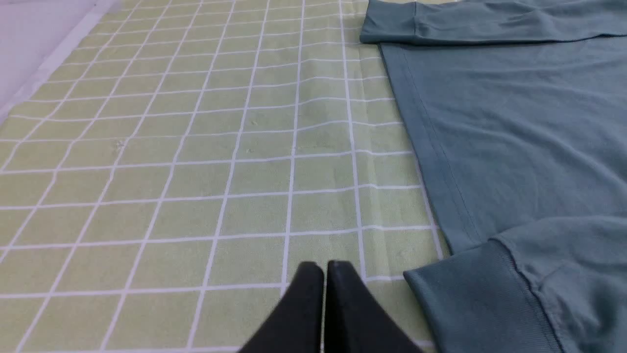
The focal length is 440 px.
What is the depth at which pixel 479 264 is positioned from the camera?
25.1 cm

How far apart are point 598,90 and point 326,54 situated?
10.02 inches

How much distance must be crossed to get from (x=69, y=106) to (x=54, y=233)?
0.588 feet

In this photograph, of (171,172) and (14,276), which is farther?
(171,172)

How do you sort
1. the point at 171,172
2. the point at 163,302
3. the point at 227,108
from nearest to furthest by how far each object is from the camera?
the point at 163,302, the point at 171,172, the point at 227,108

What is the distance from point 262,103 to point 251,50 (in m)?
0.112

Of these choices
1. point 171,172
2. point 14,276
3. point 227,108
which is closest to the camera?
point 14,276

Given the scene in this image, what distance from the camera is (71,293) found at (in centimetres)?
26.6

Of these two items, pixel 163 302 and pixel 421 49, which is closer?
pixel 163 302

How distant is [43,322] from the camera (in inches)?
9.95

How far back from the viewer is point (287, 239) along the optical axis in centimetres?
28.4

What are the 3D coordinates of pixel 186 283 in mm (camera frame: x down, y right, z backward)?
(60, -77, -266)

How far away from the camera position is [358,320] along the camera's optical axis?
8.4cm

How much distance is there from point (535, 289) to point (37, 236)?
0.315 meters

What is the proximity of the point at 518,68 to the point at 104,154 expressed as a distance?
0.374 m

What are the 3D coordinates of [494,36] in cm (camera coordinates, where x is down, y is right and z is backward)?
(-15.0, 18.2, -45.5)

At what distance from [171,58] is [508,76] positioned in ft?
1.151

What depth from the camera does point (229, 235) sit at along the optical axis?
291 mm

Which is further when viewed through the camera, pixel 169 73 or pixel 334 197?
pixel 169 73

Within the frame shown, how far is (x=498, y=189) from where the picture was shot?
30.1cm

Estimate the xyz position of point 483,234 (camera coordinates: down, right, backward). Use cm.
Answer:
(3.2, 10.4, -27.4)

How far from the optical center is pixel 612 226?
0.269 m

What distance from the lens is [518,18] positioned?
0.470 m
